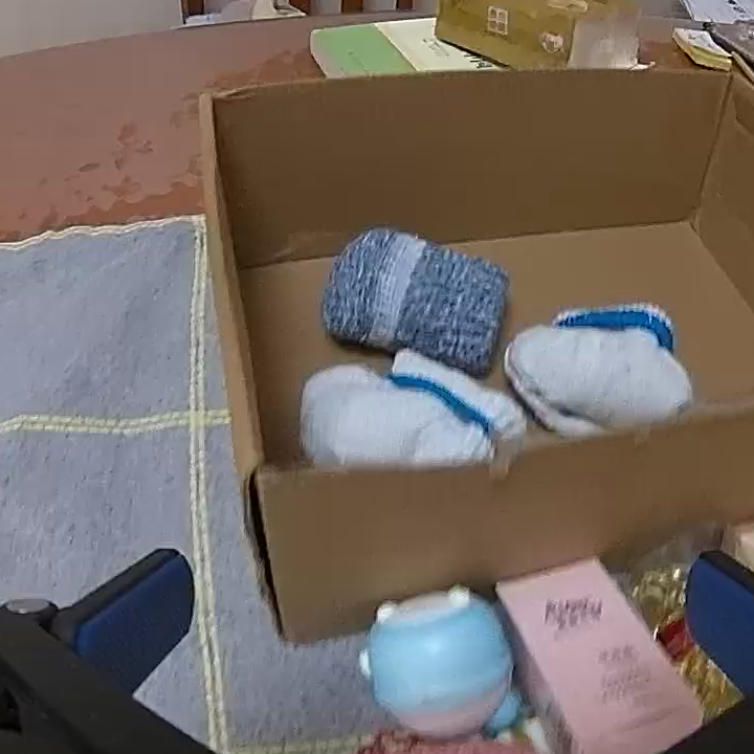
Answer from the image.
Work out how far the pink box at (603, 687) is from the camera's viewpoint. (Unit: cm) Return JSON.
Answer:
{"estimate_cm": 21.0}
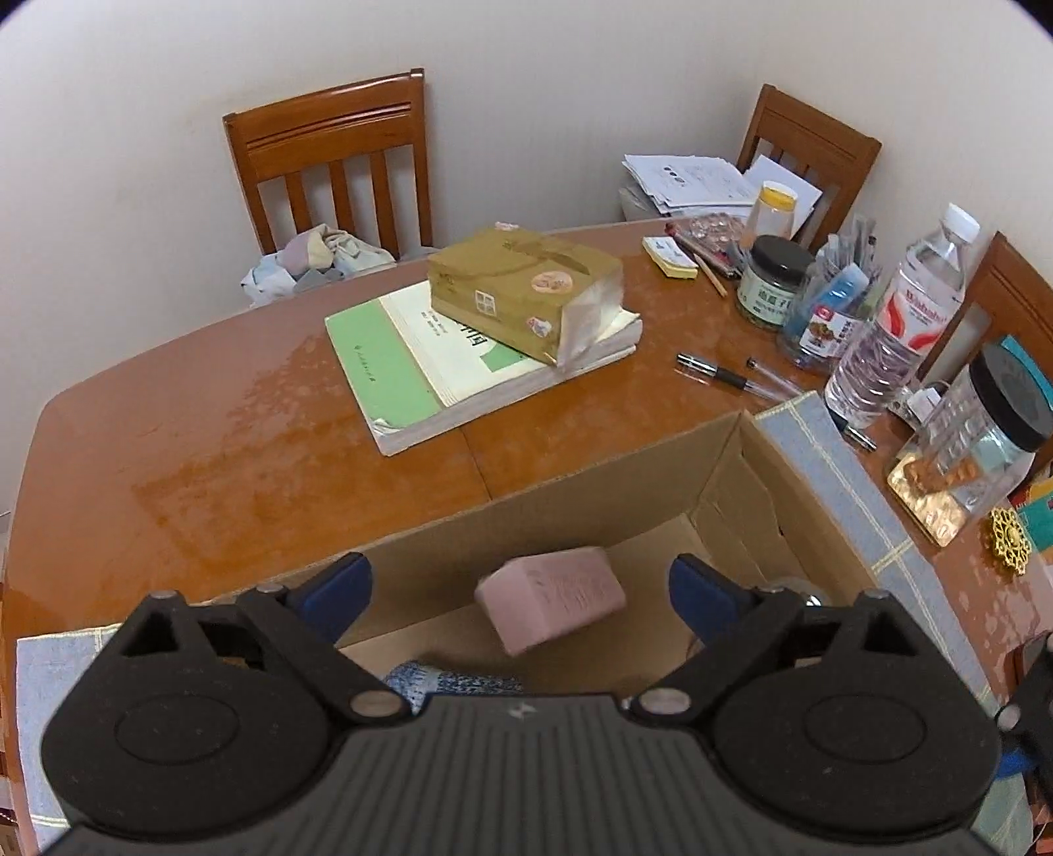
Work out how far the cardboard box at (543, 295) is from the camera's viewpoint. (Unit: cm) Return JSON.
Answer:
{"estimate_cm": 32.8}
